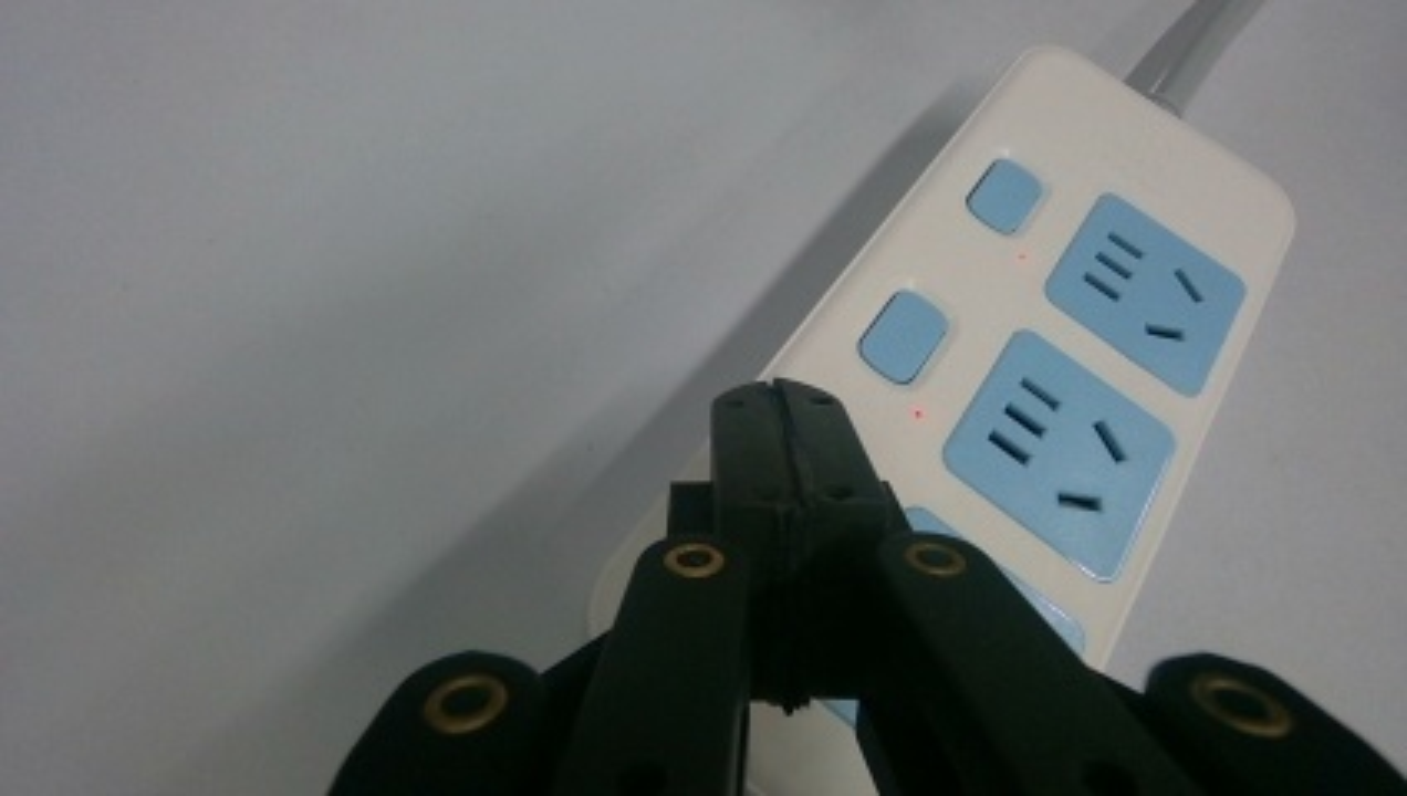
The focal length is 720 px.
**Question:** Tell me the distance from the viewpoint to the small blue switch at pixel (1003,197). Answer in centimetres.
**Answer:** 14.3 centimetres

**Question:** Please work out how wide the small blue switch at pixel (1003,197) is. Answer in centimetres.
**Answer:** 1.1 centimetres

